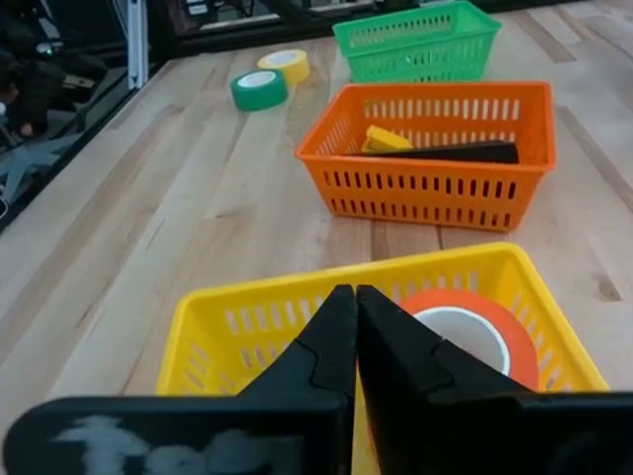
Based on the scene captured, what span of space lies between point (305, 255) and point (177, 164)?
195 millimetres

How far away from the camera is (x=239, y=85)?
475 mm

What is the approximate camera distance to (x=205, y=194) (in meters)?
0.361

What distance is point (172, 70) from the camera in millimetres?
633

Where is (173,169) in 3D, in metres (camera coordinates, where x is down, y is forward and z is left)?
(-0.063, 0.402, 0.133)

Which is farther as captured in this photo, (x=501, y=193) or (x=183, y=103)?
(x=183, y=103)

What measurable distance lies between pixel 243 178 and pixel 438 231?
174 mm

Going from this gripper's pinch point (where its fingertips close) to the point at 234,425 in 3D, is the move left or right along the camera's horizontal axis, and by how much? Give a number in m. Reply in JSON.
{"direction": "left", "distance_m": 0.019}

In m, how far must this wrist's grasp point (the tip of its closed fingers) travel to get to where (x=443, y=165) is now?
0.153

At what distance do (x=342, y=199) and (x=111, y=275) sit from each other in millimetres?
169

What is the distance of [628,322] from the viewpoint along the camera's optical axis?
20.7 cm

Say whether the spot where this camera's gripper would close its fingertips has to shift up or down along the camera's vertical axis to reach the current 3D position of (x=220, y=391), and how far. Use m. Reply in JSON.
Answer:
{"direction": "down", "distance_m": 0.052}

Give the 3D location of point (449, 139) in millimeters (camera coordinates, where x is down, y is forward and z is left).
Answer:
(-77, 335, -104)

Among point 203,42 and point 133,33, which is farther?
point 203,42

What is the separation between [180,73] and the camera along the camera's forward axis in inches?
24.48

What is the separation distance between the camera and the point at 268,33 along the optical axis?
2.129 ft

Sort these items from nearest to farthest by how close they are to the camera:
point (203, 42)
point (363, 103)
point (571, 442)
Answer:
point (571, 442), point (363, 103), point (203, 42)

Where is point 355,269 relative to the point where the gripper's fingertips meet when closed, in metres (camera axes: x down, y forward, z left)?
(-0.004, 0.077, -0.005)

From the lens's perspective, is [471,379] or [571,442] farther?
[471,379]

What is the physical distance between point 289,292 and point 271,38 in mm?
570

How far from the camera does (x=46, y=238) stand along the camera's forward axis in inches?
13.86

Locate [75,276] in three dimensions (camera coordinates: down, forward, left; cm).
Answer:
(2.8, 30.8, 17.2)

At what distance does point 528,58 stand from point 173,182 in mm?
395

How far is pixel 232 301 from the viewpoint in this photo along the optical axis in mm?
191

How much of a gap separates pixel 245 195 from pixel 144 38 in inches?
16.31

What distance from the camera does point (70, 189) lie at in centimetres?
40.9

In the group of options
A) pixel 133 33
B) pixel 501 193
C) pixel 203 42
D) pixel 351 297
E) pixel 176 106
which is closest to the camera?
pixel 351 297
